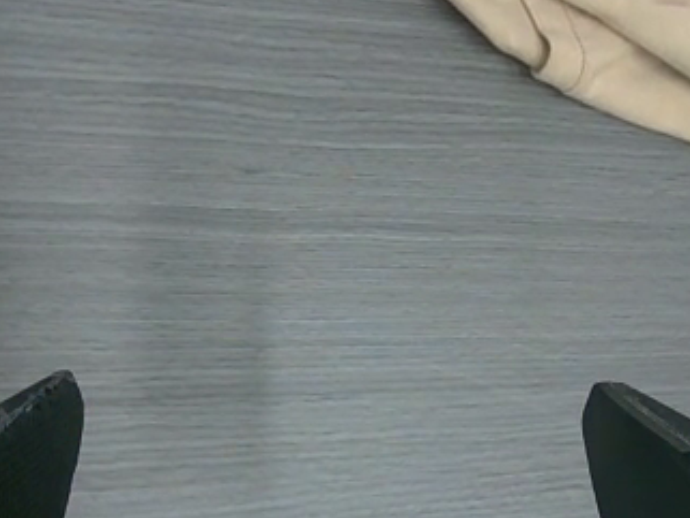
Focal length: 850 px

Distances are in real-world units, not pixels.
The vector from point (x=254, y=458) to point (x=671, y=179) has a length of 225 mm.
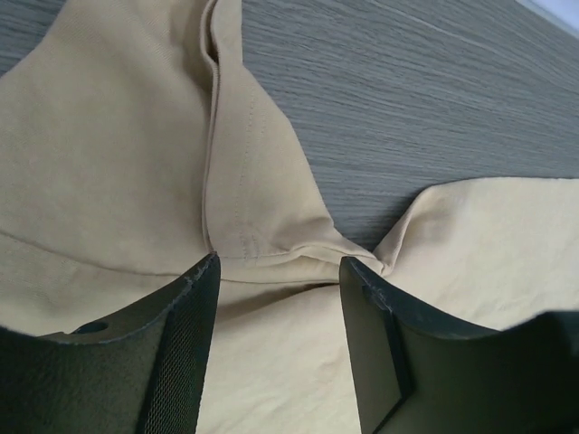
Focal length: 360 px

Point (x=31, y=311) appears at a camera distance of 144 mm.
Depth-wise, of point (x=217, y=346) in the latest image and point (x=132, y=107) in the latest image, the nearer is point (x=132, y=107) in the latest image.
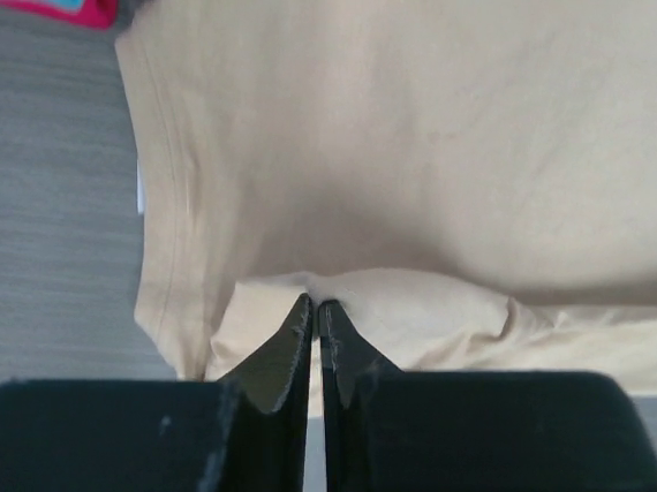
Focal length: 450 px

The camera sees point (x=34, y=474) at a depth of 29 mm.
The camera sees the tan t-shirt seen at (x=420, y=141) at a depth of 265 mm.
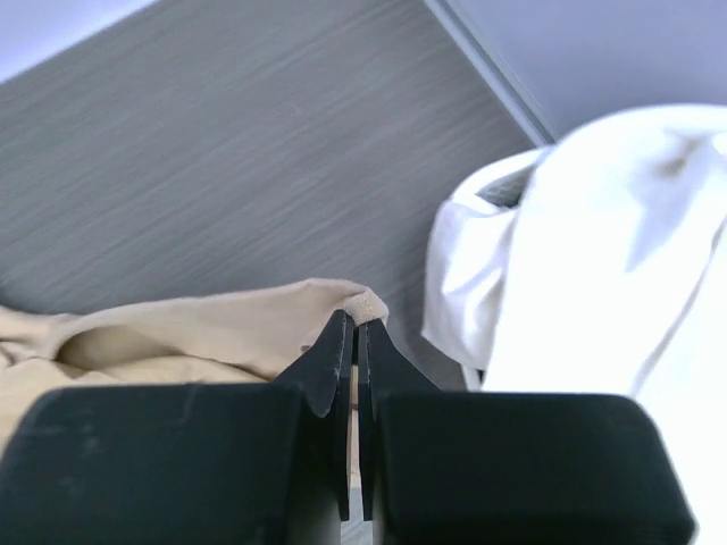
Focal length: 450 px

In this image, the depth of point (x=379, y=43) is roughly 463 mm.
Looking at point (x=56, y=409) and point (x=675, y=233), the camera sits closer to point (x=56, y=409).
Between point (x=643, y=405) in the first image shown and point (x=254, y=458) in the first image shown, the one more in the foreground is point (x=643, y=405) in the first image shown.
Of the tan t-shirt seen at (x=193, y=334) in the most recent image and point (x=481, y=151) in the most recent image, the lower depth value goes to the tan t-shirt seen at (x=193, y=334) in the most recent image.
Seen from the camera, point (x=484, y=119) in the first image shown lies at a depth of 356 mm.
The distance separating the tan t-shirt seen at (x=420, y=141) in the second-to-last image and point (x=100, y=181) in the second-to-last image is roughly 182 mm.
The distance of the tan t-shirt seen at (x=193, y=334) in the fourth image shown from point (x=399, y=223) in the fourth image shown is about 206 mm.
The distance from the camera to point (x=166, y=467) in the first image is 303 mm.
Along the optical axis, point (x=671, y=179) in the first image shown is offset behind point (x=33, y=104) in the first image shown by 82 mm.
